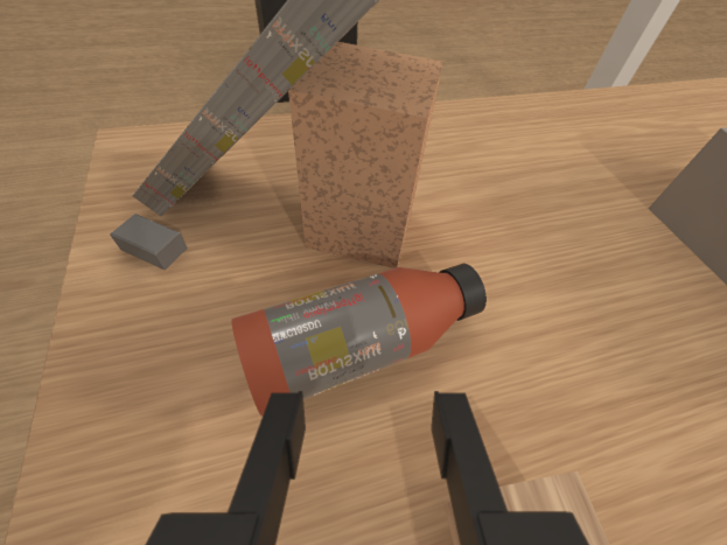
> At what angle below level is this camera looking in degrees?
53
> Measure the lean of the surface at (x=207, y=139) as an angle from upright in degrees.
0
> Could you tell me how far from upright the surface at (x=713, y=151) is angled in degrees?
0
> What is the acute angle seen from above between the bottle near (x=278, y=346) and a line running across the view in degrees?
23
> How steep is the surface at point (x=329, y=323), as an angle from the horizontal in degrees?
12
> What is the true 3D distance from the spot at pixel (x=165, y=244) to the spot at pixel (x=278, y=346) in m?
0.118
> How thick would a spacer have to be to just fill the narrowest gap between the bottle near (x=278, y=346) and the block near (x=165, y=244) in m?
0.077
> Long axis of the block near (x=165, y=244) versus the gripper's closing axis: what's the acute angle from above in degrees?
25
